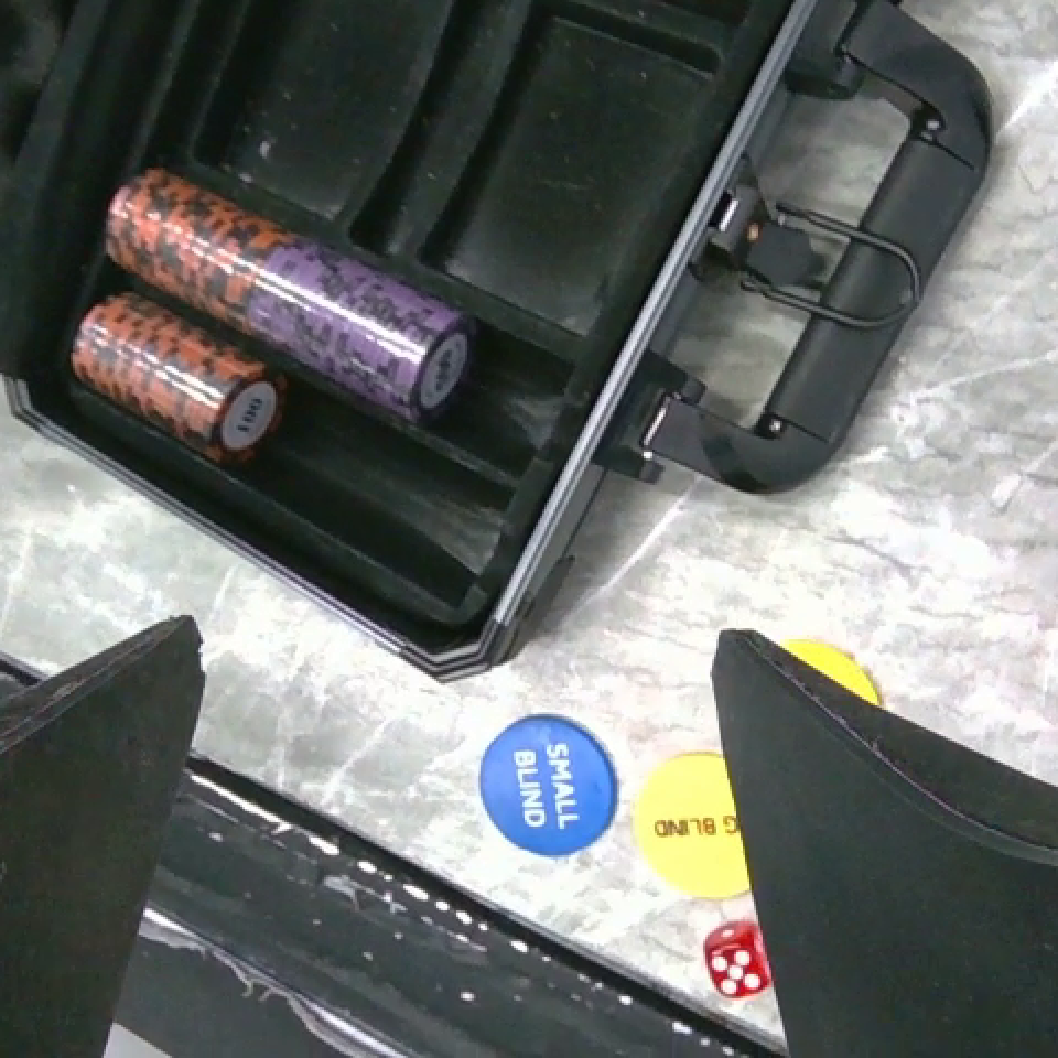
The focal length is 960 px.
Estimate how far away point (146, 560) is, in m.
0.394
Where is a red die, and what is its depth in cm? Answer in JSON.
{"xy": [735, 946], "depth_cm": 30.8}
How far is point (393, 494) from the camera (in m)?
0.344
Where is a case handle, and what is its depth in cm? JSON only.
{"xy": [765, 457], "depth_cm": 28.7}
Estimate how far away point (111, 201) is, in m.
0.340
